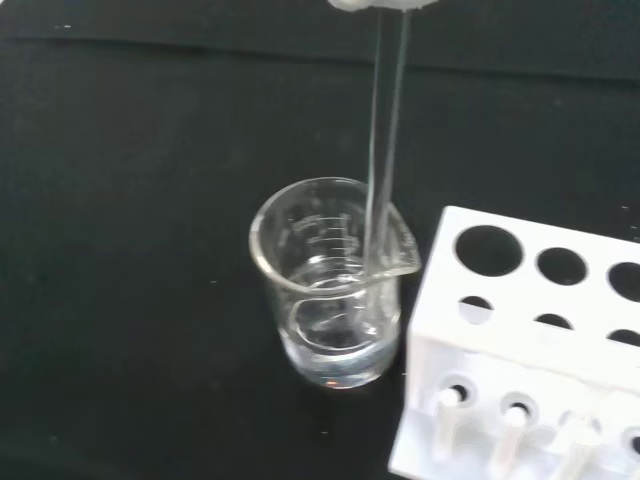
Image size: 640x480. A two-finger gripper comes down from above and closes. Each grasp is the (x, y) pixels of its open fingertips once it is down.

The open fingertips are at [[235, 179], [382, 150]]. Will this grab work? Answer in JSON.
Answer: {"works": false, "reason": "off_balance"}

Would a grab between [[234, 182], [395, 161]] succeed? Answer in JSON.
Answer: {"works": false, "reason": "off_balance"}

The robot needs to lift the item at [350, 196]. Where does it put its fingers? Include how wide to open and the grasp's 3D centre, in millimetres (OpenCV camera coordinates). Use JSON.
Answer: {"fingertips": [[238, 246], [412, 222]], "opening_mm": 90, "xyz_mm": [1, -4, 312]}

